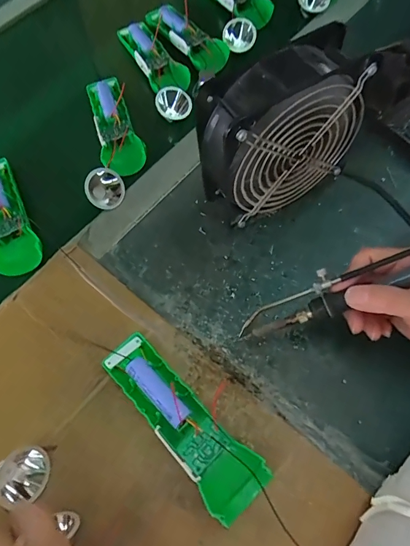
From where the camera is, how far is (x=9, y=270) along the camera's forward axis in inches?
15.18

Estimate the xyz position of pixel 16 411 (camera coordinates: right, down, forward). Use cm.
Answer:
(-16.4, 12.0, 33.9)

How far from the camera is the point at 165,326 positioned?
0.36 m

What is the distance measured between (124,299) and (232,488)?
18.9cm

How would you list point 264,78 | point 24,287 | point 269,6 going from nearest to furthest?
point 264,78 → point 24,287 → point 269,6

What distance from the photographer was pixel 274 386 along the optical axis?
342 mm

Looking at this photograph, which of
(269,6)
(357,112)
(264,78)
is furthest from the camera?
(269,6)

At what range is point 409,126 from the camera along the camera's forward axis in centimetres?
42.3

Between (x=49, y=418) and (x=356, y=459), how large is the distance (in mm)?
256

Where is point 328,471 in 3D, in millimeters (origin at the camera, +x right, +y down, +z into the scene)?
(97, 155, 306)

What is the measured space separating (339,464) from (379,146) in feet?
1.03

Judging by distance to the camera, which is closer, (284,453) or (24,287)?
(284,453)

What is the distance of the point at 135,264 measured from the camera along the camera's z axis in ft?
1.31

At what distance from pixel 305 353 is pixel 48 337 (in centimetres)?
23.8

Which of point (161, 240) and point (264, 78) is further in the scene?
point (161, 240)

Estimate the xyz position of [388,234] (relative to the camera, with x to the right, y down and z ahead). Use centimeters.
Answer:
(18.4, -3.9, 39.3)

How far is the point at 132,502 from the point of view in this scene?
0.31m

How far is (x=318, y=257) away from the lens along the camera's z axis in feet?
1.29

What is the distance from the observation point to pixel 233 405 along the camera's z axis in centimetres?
33.1

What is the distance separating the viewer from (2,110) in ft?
2.04

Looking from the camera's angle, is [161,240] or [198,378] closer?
[198,378]

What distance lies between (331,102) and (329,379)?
0.753 ft
